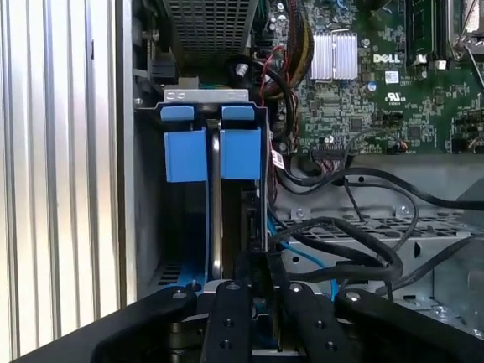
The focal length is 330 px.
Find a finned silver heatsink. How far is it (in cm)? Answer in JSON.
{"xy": [333, 54], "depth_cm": 31.1}
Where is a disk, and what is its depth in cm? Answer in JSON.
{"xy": [236, 152], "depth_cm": 17.5}
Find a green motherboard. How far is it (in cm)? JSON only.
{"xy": [398, 85], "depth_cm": 32.1}
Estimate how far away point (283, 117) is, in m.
0.297
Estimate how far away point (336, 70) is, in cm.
31.2
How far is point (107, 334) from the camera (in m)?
0.083
